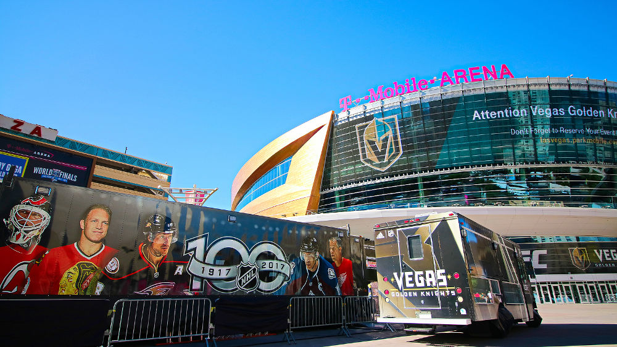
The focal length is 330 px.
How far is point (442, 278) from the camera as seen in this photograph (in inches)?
297

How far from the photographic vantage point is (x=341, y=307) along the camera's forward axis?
10.6 m

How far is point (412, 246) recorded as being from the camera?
8266mm

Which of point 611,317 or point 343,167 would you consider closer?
point 611,317

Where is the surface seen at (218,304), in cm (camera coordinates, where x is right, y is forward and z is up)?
(-210, 775, -306)

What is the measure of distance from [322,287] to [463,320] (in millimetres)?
4704

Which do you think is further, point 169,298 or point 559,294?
point 559,294

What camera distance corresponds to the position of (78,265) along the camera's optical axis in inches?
265

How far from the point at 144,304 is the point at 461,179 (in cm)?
3629

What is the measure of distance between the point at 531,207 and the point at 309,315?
1255 inches

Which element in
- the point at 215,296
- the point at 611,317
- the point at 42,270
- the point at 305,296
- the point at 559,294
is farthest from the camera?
the point at 559,294

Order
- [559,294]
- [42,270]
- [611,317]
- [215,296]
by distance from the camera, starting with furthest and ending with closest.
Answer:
1. [559,294]
2. [611,317]
3. [215,296]
4. [42,270]

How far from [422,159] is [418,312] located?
1301 inches

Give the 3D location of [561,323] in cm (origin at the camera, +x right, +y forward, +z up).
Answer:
(955, 1252, -567)

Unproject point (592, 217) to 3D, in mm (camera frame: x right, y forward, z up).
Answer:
(28759, 33531, -4434)

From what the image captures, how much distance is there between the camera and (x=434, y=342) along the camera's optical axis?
8031 millimetres

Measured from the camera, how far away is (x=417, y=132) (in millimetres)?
39125

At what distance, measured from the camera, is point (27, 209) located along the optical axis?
6348mm

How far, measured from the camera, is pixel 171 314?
7387 mm

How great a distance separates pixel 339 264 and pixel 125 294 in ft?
21.8

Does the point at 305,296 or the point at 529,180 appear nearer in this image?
the point at 305,296

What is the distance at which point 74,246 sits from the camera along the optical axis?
677 centimetres

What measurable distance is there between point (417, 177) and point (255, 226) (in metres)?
32.3
